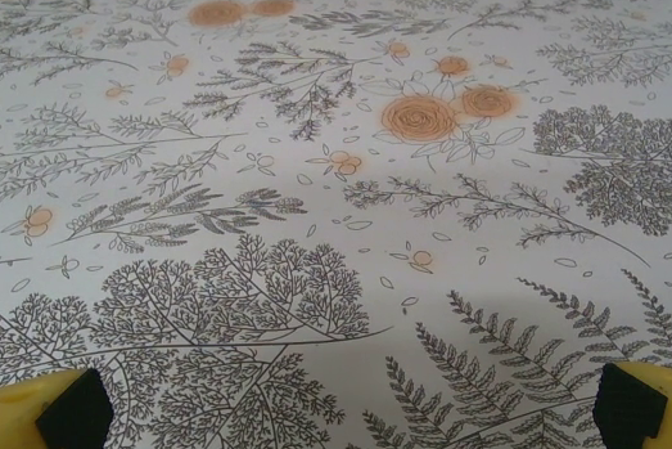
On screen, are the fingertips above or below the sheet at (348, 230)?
below
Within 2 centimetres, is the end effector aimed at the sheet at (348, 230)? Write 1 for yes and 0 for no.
0
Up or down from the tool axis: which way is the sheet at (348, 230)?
down
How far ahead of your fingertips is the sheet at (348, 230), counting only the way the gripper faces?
12.5 centimetres
